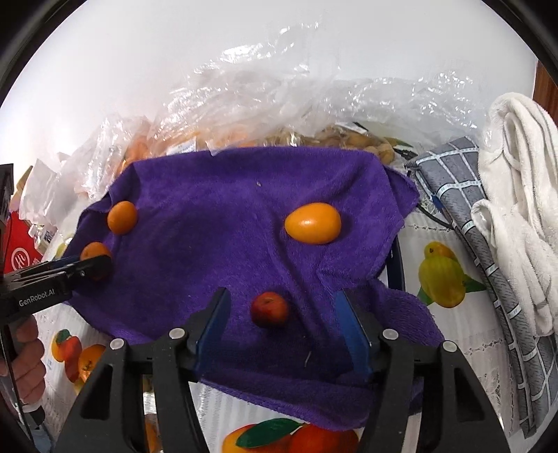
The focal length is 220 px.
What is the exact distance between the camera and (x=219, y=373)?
3.39 inches

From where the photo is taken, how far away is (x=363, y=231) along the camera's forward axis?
0.15 metres

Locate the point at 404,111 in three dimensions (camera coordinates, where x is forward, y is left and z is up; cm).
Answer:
(16.5, -12.3, 12.7)

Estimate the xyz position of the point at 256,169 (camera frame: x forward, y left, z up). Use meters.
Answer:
(0.221, 0.028, 0.072)

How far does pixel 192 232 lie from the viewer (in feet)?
0.62

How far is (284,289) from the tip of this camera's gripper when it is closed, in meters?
0.02

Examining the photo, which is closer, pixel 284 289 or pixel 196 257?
pixel 284 289

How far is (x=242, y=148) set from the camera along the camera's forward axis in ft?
0.70

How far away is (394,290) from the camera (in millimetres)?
109

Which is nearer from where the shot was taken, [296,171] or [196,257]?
[196,257]

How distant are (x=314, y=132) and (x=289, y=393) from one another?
9.04 inches

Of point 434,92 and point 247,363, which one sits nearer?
point 247,363

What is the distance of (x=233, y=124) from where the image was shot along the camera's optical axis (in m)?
0.23

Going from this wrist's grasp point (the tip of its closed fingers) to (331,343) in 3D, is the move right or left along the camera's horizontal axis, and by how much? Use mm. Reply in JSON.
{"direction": "right", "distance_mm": 28}

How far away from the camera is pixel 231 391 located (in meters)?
0.08

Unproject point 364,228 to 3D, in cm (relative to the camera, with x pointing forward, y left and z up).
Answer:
(15.5, -6.2, 0.6)

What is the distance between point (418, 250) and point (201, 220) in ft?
0.67

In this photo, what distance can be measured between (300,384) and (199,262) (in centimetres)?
12.5

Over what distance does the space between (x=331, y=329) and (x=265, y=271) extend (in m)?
0.06

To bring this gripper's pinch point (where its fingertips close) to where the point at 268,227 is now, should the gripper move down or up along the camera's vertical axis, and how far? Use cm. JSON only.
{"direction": "up", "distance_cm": 4.4}

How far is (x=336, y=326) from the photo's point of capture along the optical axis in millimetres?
124

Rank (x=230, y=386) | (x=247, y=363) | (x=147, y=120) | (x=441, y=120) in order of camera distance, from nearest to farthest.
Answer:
(x=230, y=386)
(x=247, y=363)
(x=441, y=120)
(x=147, y=120)

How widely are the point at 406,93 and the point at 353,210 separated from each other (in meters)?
0.13

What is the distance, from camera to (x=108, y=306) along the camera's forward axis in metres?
0.14

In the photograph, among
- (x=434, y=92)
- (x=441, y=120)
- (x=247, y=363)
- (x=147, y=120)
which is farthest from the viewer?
(x=147, y=120)

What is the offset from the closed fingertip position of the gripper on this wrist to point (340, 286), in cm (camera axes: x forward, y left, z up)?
(1.0, -3.7, 0.3)
